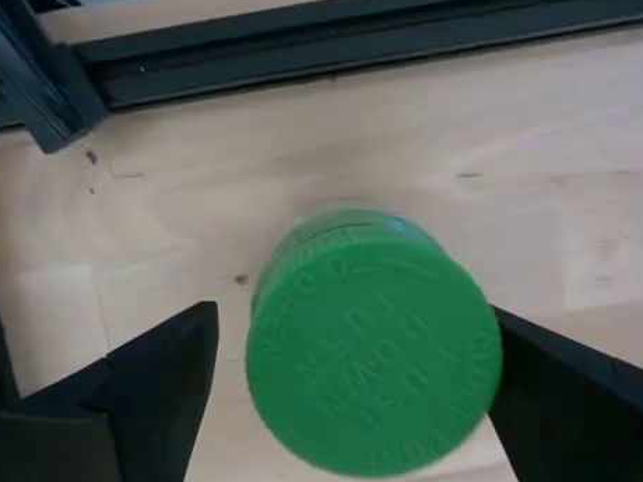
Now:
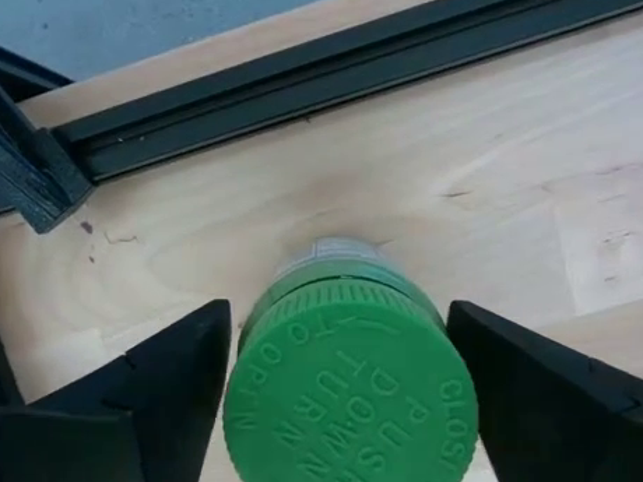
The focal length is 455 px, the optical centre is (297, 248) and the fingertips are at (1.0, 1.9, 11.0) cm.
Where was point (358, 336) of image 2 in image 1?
[396, 277]
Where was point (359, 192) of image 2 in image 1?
[375, 160]
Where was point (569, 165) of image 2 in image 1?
[580, 163]
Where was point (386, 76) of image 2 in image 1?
[420, 44]
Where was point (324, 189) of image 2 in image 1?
[340, 152]
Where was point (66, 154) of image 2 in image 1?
[84, 75]
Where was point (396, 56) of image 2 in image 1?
[433, 26]
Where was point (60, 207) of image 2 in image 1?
[71, 129]
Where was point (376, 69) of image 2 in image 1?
[412, 35]
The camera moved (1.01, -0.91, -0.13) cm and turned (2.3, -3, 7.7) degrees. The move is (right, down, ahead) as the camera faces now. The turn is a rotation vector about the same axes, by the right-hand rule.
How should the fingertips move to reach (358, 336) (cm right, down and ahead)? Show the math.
Match in image 1: (396, 277)
Lens distortion: small
With the camera's turn undone = (396, 277) rotated by (-2.3, 3, -7.7) degrees = (426, 280)
Disparity in x = 426 - 358 = 68 px
Pixels from centre = 426 - 297 = 129 px
Depth = (focal length × move right - pixels from centre × move ahead) / disparity = (455 × 1.01 - 129 × (-0.13)) / 68 = (459.55 - (-16.77)) / 68 = 476.32 / 68 = 7.0 cm
Right of the camera = (x - centre x) × depth / focal length = (358 - 297) × 7.0 / 455 = 0.9 cm
Down from the camera = (y - centre y) × depth / focal length = (336 - 248) × 7.0 / 455 = 1.4 cm
From the fingertips = (right, down, depth) - fingertips = (0.9, 1.4, 7.0) - (1.0, 1.9, 11.0) = (-0.1, -0.5, -4.0) cm
Would the fingertips close on that exact spot? no
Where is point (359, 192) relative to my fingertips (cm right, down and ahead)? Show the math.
Match in image 1: (375, 160)
Lens distortion: small
With the camera's turn undone = (375, 160) rotated by (-2.3, 3, -7.7) degrees = (388, 167)
Disparity in x = 388 - 359 = 29 px
Pixels from centre = 388 - 297 = 91 px
Depth = (focal length × move right - pixels from centre × move ahead) / disparity = (455 × 1.01 - 91 × (-0.13)) / 29 = (459.55 - (-11.83)) / 29 = 471.38 / 29 = 16.3 cm
Right of the camera = (x - centre x) × depth / focal length = (359 - 297) × 16.3 / 455 = 2.2 cm
Down from the camera = (y - centre y) × depth / focal length = (192 - 248) × 16.3 / 455 = -2.0 cm
From the fingertips = (right, down, depth) - fingertips = (2.2, -2.0, 16.3) - (1.0, 1.9, 11.0) = (1.2, -3.9, 5.3) cm
Would the fingertips close on that exact spot? no
